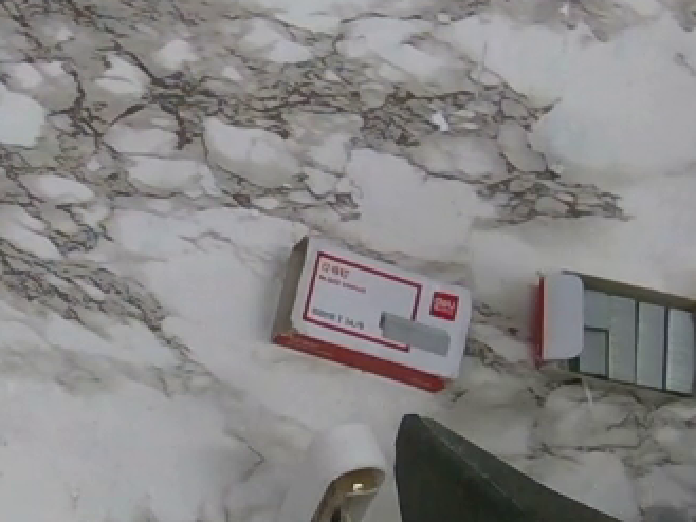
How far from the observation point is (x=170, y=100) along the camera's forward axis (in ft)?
1.149

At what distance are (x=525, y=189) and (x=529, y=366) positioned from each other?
0.243 ft

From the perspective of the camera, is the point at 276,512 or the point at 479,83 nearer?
the point at 276,512

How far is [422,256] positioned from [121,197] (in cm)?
12.1

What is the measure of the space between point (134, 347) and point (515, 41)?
214 mm

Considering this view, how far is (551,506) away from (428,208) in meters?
0.277

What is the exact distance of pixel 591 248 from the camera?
405 millimetres

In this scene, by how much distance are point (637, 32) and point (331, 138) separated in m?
0.159

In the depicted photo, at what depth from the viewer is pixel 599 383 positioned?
1.275 ft

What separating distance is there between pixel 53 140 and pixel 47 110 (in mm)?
12

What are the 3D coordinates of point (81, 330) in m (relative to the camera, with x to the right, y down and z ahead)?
(-0.095, 0.025, 0.315)

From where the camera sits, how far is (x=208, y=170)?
34.9 cm

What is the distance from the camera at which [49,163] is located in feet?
1.069

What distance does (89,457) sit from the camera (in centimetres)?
30.5

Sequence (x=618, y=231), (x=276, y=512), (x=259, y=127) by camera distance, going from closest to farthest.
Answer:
(x=276, y=512)
(x=259, y=127)
(x=618, y=231)

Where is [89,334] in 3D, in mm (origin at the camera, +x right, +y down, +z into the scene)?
(-92, 26, 316)

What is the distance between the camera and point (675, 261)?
42.1 centimetres

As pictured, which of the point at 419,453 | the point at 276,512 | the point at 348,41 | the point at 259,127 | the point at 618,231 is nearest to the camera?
the point at 419,453

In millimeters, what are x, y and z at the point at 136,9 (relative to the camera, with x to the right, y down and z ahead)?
(-83, -98, 355)

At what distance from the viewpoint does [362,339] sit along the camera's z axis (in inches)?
13.33

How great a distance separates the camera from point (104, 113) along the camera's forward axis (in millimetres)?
339

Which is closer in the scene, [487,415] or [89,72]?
[89,72]

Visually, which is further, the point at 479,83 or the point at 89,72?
the point at 479,83
